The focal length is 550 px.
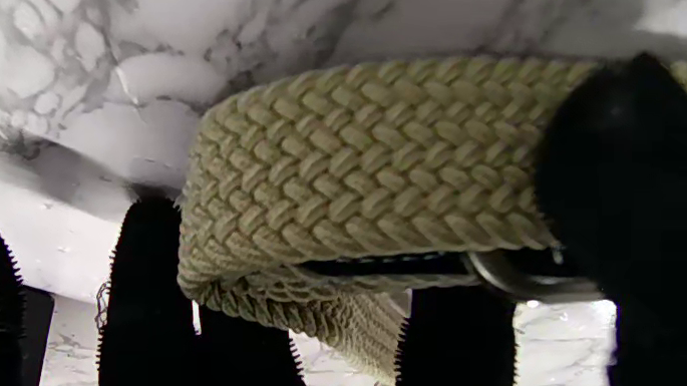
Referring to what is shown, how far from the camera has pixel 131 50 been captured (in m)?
0.097

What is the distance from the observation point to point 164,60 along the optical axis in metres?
0.100

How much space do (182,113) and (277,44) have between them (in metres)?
0.027

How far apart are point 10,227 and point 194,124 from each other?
0.075m

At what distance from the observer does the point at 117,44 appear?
0.095 metres

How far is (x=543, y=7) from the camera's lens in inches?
3.89

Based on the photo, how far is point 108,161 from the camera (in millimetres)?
125

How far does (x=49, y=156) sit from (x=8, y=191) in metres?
0.022

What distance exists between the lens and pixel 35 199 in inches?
5.34

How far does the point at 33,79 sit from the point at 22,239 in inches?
2.93

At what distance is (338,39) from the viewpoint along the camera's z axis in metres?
0.100

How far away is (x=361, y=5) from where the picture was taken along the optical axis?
94 millimetres

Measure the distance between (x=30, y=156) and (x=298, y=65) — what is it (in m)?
0.068

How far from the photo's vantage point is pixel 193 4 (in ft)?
0.294

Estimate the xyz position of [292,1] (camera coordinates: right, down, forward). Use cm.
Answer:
(-0.9, -3.2, 9.2)

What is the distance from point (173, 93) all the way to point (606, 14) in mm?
79

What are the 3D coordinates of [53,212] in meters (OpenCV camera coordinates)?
(-0.080, 0.005, 0.141)

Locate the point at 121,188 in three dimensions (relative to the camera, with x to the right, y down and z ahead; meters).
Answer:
(-0.057, -0.001, 0.135)
